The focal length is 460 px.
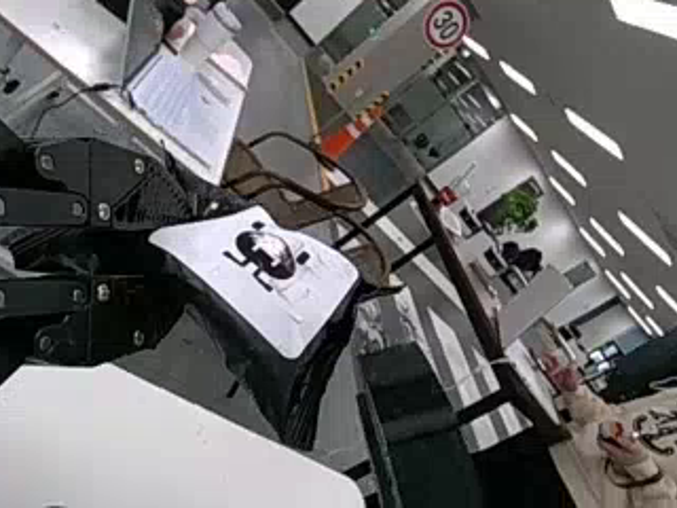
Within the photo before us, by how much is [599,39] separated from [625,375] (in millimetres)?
3674

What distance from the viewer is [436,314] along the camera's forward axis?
4.913m

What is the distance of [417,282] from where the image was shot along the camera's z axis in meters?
5.111

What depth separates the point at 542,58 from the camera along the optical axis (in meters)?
5.788

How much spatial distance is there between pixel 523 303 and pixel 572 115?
582.1cm

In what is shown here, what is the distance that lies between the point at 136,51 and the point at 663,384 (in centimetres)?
184.7

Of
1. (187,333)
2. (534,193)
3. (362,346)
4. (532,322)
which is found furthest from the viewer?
(534,193)

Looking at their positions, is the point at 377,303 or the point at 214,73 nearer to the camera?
the point at 214,73

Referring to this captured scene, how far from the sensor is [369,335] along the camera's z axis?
123.00 inches

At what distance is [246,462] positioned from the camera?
0.565 metres

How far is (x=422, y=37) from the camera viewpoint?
7516 mm

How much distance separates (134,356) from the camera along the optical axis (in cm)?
149.1

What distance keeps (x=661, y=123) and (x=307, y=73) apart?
219.34 inches

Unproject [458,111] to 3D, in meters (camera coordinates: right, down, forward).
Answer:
(2.413, -2.889, 9.215)

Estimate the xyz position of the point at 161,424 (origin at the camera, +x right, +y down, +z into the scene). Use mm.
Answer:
(-194, 187, 501)

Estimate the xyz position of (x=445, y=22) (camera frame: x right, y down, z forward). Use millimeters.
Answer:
(1040, -2260, 4425)

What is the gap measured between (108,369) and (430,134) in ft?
31.251

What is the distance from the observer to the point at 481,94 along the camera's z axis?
9.061 meters

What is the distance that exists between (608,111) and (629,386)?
4444 mm

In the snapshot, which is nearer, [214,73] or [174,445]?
[174,445]

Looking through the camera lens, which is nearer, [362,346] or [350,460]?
[350,460]

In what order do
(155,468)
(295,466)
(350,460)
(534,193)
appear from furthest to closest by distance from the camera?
(534,193), (350,460), (295,466), (155,468)

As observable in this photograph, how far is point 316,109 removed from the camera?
6.670m
